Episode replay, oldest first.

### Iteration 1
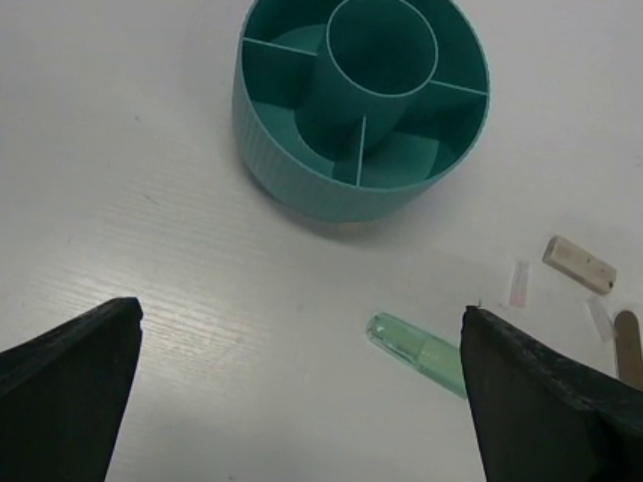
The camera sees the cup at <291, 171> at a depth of 32.6 cm.

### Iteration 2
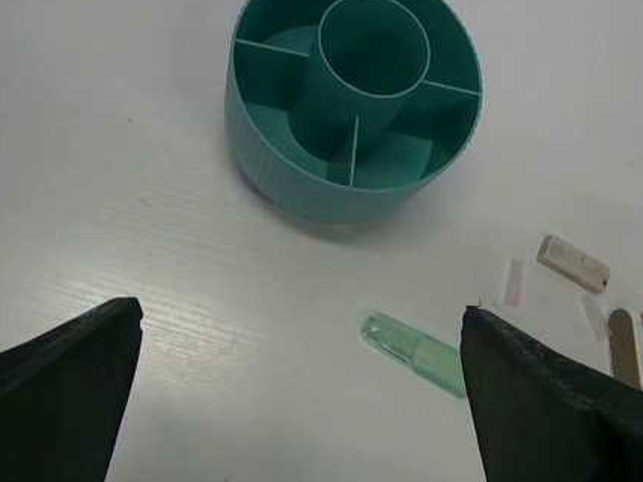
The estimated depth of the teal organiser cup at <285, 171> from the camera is 32.3 cm.
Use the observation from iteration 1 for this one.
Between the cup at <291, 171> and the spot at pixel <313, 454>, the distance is 17.9 cm.
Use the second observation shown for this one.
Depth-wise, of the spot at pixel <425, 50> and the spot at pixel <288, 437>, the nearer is the spot at pixel <425, 50>.
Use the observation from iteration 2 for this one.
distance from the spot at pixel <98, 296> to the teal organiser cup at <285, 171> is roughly 14.6 cm
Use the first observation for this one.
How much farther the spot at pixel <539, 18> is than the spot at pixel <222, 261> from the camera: 10.4 cm.
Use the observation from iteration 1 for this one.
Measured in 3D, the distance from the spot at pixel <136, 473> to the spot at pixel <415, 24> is 30.4 cm.
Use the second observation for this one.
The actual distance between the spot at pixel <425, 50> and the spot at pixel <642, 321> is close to 26.3 cm.
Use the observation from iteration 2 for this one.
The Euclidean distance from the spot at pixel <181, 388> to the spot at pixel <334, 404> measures 9.8 cm.
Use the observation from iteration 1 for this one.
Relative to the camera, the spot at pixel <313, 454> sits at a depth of 37.1 cm.
